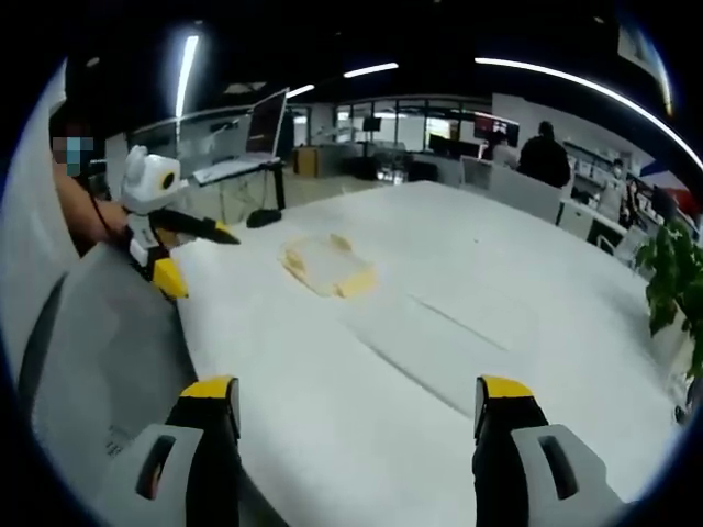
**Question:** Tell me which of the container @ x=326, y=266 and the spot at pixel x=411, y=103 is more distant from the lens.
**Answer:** spot at pixel x=411, y=103

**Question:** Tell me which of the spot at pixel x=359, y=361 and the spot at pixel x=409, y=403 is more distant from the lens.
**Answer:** spot at pixel x=359, y=361

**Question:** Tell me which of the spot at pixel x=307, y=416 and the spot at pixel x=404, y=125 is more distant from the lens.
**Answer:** spot at pixel x=404, y=125

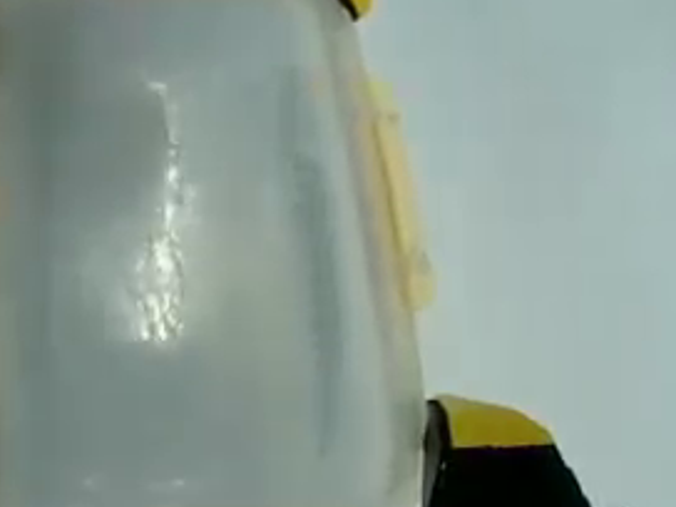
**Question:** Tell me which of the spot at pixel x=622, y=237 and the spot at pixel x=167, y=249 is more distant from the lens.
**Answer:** spot at pixel x=622, y=237

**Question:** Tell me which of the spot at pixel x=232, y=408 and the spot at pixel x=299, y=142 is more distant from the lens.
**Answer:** spot at pixel x=299, y=142

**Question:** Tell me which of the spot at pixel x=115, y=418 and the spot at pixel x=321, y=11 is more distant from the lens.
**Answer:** spot at pixel x=321, y=11

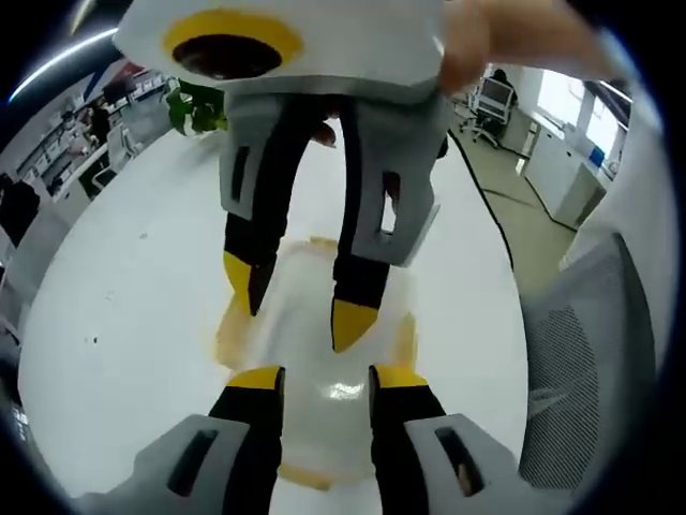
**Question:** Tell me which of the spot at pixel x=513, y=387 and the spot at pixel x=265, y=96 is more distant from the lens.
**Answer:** spot at pixel x=513, y=387

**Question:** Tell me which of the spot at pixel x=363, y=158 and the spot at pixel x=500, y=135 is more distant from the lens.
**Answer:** spot at pixel x=500, y=135

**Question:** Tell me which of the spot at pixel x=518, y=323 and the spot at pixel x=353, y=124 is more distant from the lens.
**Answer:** spot at pixel x=518, y=323

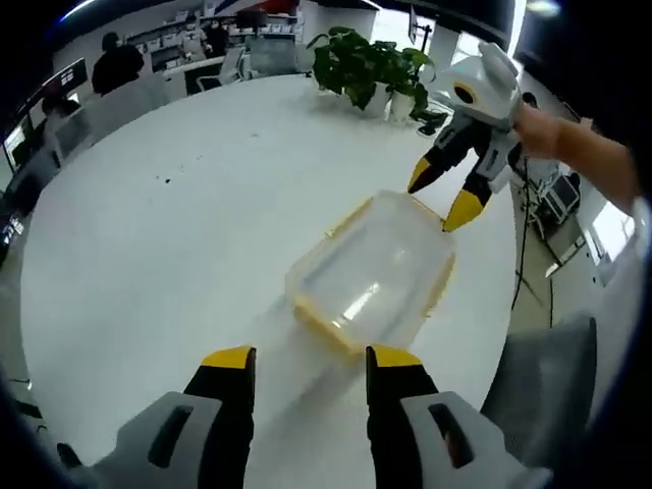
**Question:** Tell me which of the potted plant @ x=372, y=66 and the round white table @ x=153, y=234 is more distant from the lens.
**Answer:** potted plant

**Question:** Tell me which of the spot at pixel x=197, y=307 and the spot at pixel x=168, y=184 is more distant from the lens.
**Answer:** spot at pixel x=168, y=184

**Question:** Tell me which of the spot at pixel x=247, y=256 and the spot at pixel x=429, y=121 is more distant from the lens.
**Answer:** spot at pixel x=429, y=121

